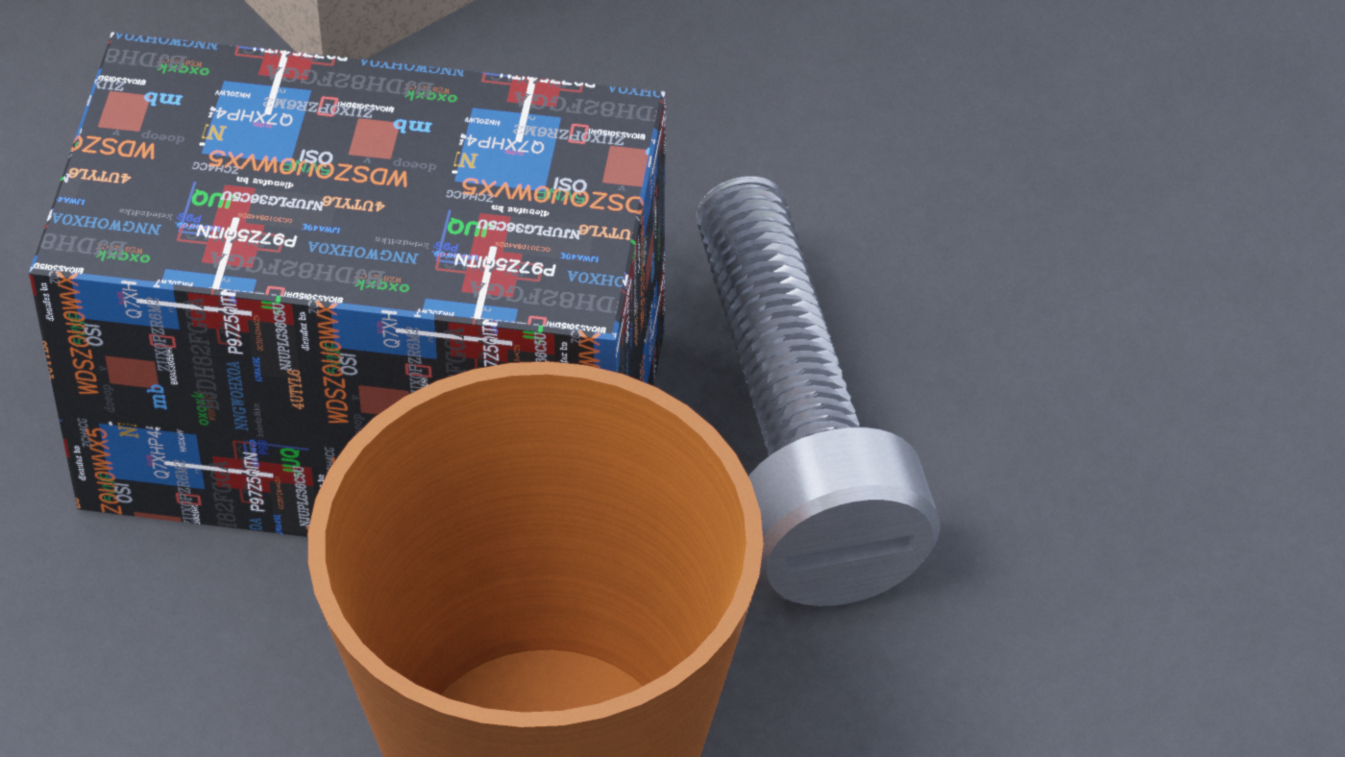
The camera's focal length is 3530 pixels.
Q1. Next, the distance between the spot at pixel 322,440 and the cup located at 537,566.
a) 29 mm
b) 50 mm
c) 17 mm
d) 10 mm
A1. b) 50 mm

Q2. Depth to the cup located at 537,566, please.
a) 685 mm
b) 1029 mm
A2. a) 685 mm

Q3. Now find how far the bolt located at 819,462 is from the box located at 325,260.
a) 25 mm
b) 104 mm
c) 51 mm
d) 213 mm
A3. b) 104 mm

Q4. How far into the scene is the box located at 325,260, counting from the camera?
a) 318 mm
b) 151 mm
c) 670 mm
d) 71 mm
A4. c) 670 mm

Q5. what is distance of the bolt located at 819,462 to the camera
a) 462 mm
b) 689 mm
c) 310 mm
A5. b) 689 mm

